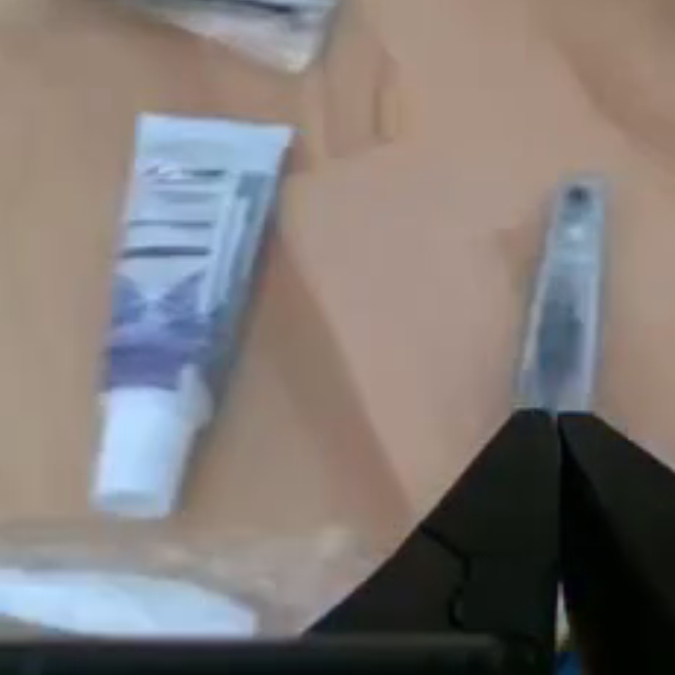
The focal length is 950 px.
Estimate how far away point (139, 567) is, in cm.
18.7
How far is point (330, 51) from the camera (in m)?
0.254
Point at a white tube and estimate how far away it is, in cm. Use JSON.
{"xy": [206, 165], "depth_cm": 22.4}
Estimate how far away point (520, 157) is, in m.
0.247
